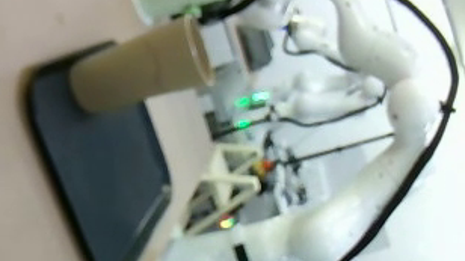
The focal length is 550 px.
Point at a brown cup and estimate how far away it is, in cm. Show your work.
Pixel: (138, 74)
Endpoints: (129, 39), (147, 96)
Size in the image = sqrt((147 - 129)^2 + (96 - 39)^2) = 60 px
True size: about 7.0 cm
Depth = focal length * true size / size in the image = 550 * 7.0 / 60 = 64.2 cm
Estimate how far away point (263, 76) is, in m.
2.852
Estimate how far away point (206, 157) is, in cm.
118.0
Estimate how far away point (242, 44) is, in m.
2.285
